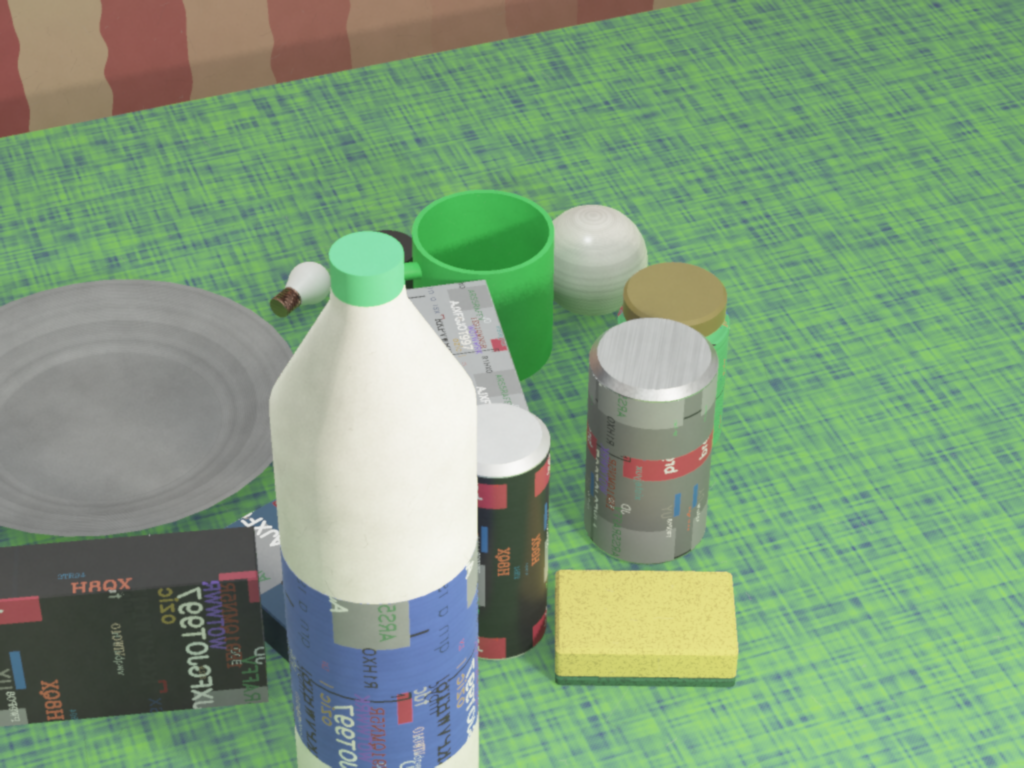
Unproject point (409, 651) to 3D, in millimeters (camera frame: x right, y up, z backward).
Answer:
(-45, -118, -1050)

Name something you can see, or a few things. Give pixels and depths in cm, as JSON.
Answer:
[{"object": "can", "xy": [649, 440], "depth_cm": 120.6}, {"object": "ball", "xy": [595, 259], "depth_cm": 138.6}]

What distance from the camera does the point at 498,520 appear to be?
3.758ft

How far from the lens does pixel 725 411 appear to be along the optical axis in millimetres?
1364

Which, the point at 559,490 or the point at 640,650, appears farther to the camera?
the point at 559,490

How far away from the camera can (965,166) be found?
1553mm

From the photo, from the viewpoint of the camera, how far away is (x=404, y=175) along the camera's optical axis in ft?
5.062

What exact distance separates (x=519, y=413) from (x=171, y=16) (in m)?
0.655

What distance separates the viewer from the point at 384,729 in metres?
1.079

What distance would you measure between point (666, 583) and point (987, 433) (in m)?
0.243

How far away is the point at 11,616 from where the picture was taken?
1130 millimetres

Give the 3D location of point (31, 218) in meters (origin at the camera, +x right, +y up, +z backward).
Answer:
(-0.304, 0.105, -1.505)

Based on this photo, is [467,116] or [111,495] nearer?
[111,495]

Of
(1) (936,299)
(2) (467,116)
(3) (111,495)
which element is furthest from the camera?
(2) (467,116)

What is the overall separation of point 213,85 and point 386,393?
2.697 ft

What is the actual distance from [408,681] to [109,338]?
421mm

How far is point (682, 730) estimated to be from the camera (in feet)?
3.865

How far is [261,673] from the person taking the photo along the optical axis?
1176 millimetres
